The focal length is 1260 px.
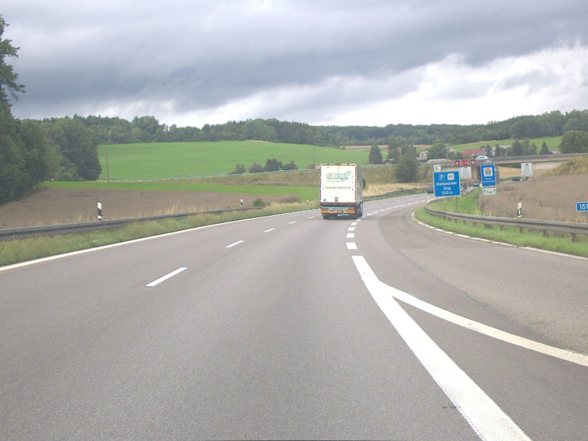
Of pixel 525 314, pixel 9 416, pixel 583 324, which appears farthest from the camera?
pixel 525 314

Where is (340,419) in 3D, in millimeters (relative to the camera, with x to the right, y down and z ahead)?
(326, 1387, 8817)

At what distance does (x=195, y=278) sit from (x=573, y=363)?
1262cm

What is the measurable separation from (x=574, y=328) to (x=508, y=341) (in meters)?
1.65

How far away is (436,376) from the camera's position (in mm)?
10895

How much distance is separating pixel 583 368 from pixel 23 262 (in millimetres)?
19043

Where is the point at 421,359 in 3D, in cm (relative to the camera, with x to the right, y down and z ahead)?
(122, 131, 1199)

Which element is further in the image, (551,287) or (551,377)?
(551,287)

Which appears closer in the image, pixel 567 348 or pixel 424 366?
pixel 424 366

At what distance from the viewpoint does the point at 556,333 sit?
14.5m

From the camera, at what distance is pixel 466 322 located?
51.4 feet

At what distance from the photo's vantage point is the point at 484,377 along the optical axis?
10.9 m

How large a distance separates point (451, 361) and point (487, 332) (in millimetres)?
2734

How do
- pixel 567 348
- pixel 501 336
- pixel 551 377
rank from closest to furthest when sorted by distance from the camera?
pixel 551 377, pixel 567 348, pixel 501 336

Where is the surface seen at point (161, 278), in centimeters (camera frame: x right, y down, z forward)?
(-248, 108, 2351)

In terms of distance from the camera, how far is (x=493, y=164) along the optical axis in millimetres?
52399

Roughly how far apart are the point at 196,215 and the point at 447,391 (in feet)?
179

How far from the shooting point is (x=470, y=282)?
23218mm

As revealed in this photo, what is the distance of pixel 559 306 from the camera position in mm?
18025

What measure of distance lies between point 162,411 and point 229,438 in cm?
109

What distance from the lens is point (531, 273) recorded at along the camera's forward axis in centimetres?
2530

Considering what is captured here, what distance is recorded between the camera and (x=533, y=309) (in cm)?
1745
